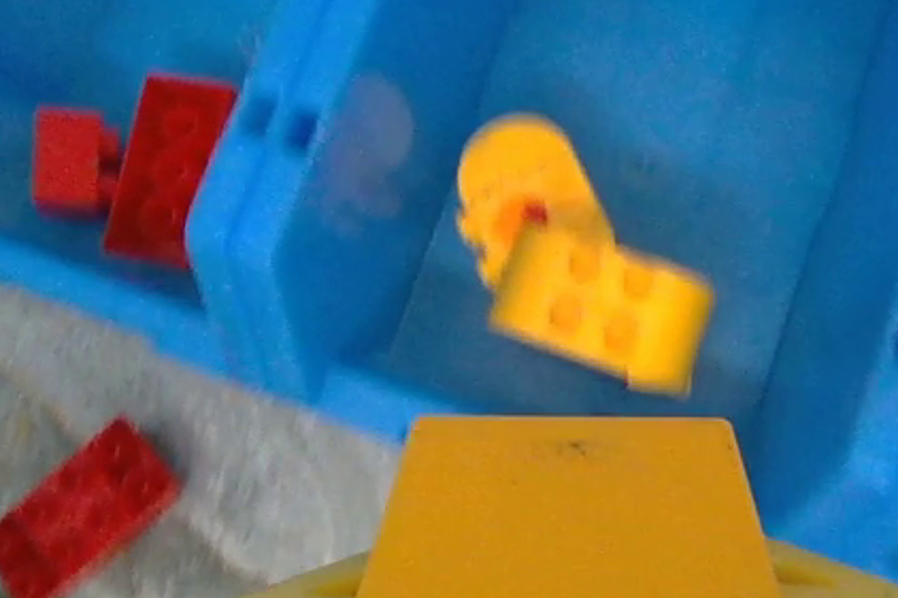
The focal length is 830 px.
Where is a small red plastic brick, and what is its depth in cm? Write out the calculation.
Position in the image: (109, 492)
Edges: (2, 582), (156, 452)
Span in pixels = √((156 - 2)² + (582 - 452)²) = 202 px
Physical span ≈ 6.6 cm
Distance = focal length · physical span / span in pixels = 830 · 6.6 / 202 = 27.1 cm
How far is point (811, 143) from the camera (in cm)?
29.2
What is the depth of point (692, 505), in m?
0.07
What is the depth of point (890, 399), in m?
0.17
